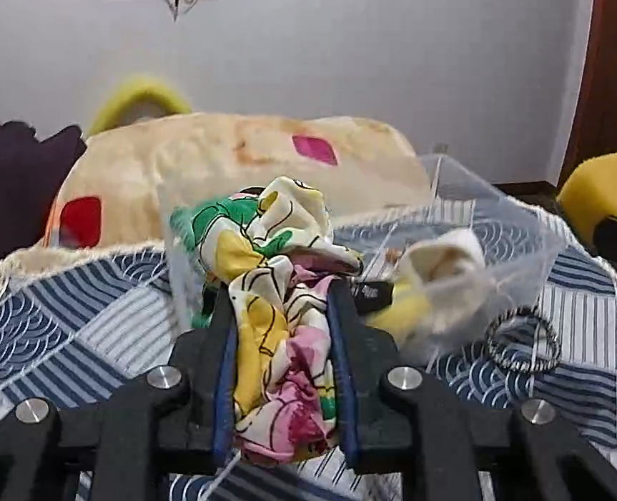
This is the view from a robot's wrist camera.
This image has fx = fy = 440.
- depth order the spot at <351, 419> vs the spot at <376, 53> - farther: the spot at <376, 53>
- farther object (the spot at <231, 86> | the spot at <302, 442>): the spot at <231, 86>
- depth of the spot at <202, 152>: 29.1 in
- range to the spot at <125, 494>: 2.1 in
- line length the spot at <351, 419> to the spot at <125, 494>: 1.6 in
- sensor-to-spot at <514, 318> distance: 11.3 in
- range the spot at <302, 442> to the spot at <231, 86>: 61.3 in
